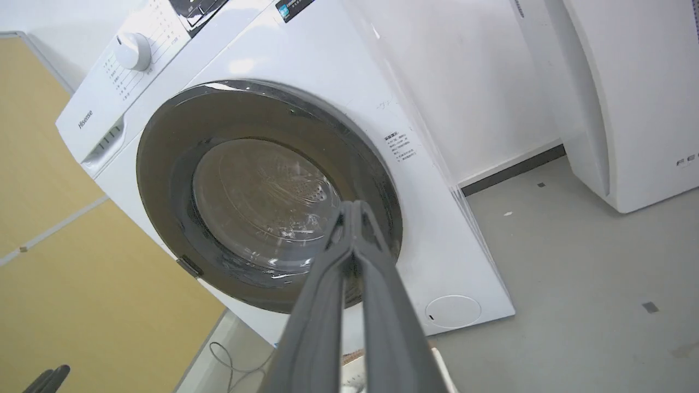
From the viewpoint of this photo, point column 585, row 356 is 44.9 cm away.
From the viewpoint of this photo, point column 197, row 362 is 106.5 cm away.
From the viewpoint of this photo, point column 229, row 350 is 108.3 cm away.
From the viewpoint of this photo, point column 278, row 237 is 59.9 cm away.
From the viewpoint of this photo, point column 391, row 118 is 38.1 cm away.
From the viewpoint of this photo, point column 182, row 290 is 112.2 cm away.
